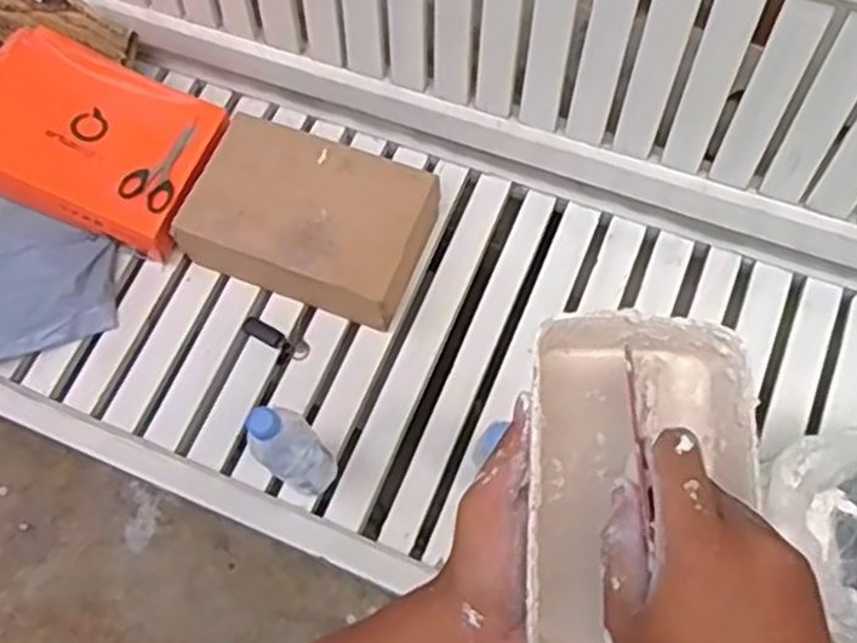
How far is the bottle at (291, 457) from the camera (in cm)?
96.0
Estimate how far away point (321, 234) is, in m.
1.083
